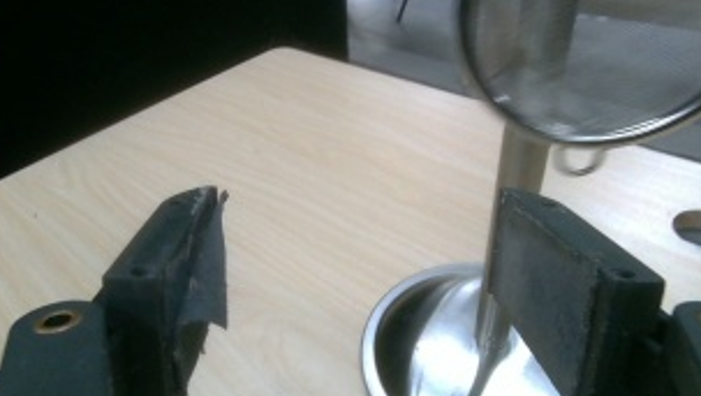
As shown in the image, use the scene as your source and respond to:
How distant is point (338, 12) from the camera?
1.492 m

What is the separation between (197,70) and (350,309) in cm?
116.9

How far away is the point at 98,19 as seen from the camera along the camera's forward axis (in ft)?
3.539

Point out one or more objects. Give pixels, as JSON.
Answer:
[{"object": "strainer", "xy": [632, 15]}]

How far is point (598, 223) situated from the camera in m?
0.389

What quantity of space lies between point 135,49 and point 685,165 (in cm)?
114.0

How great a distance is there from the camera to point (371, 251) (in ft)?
1.237

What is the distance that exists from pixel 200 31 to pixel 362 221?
1.099 meters

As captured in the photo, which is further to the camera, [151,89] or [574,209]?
[151,89]

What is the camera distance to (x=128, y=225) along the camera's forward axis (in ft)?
1.355

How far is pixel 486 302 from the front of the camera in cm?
26.9

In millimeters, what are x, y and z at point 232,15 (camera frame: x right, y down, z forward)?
(-332, -513, 1375)

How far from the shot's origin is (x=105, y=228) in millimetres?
413

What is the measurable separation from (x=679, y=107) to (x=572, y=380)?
135mm

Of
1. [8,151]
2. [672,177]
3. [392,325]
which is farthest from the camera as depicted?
[8,151]

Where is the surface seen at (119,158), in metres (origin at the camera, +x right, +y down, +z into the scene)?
(-0.237, -0.040, 0.496)

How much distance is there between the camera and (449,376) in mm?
293

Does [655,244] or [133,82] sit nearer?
[655,244]
